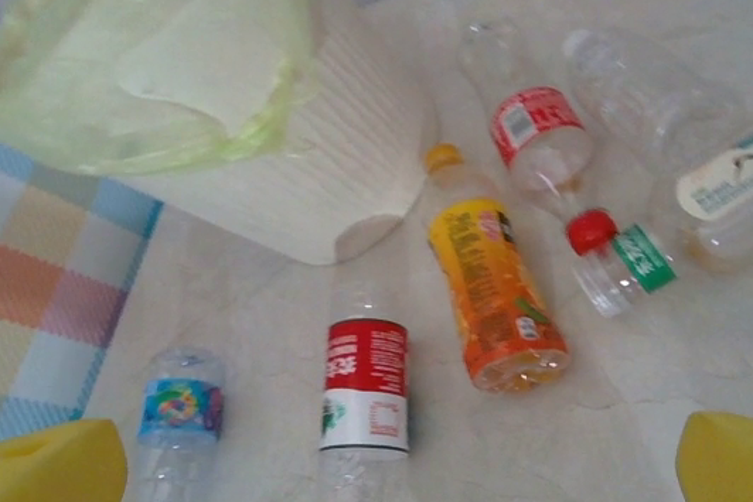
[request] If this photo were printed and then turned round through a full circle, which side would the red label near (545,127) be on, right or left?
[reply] Right.
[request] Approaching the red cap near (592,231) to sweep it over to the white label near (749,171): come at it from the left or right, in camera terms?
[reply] Left.
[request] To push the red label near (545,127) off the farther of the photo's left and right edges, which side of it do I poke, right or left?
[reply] Right.
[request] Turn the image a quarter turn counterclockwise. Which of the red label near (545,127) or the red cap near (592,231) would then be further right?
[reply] The red cap.
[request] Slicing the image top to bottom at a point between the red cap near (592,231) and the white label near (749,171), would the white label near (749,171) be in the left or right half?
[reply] Right.
